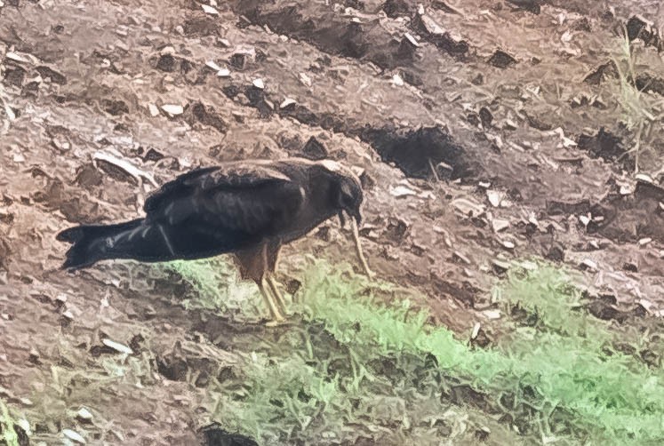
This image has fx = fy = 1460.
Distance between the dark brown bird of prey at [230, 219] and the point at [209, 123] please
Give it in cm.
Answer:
35.0 cm
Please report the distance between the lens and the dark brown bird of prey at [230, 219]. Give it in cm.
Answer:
269.6 cm
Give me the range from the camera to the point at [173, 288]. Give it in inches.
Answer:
108.2 in
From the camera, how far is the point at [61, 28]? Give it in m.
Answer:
3.085 m
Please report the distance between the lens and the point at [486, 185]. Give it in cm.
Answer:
303.0 cm
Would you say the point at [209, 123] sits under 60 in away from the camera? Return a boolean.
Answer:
false
